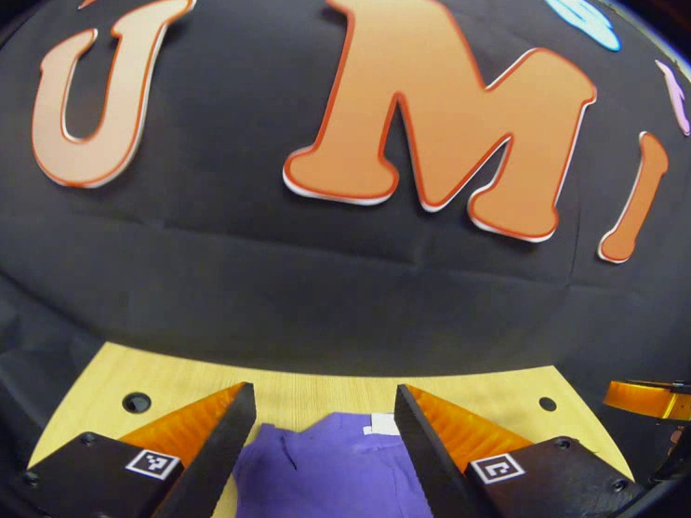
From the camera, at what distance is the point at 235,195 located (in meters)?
0.311

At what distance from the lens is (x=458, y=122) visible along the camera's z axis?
27.0cm

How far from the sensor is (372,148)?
287 millimetres

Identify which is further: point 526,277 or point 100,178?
point 526,277

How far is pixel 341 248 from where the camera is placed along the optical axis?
1.180 feet

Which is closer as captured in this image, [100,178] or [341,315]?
[100,178]

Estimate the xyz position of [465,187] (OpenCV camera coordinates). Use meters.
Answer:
(0.138, -0.094, 0.313)

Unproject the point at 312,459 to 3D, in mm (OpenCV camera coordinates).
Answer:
(-44, 328, 337)

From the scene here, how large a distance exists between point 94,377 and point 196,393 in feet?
0.733

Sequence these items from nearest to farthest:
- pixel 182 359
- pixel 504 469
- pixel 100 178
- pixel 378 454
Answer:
pixel 504 469 → pixel 100 178 → pixel 378 454 → pixel 182 359

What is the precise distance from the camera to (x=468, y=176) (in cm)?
30.5

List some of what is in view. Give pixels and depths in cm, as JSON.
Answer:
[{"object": "folded purple shirt", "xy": [332, 491], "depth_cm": 28.6}]

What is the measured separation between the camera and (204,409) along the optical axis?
10.4cm

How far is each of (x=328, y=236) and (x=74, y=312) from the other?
49.4 centimetres

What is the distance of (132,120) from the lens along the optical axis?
242mm

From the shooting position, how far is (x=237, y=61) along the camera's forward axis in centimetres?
23.1

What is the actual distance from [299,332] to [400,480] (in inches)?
12.20

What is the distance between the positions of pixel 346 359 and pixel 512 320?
0.315m
